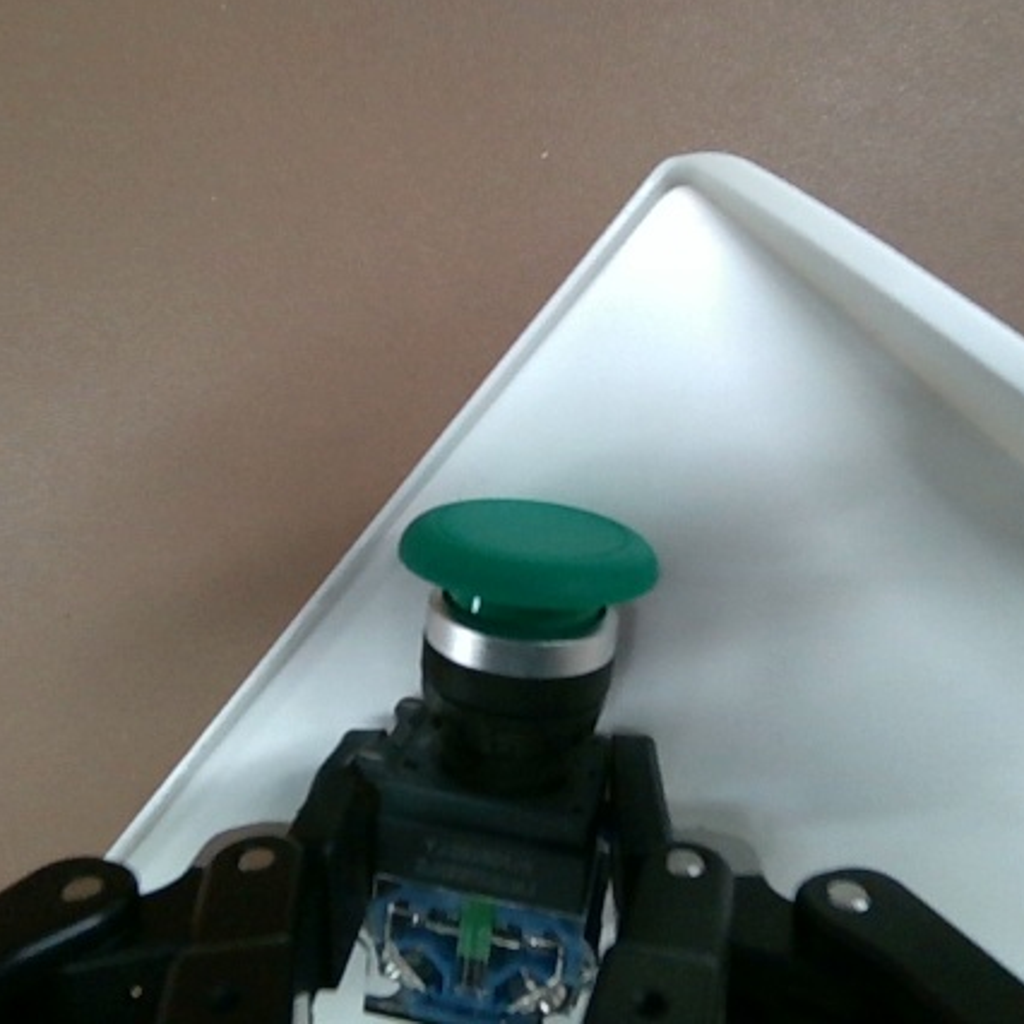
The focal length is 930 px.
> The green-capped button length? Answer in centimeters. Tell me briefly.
around 3.8 centimetres
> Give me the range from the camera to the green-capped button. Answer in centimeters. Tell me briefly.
Roughly 13.7 centimetres from the viewpoint.
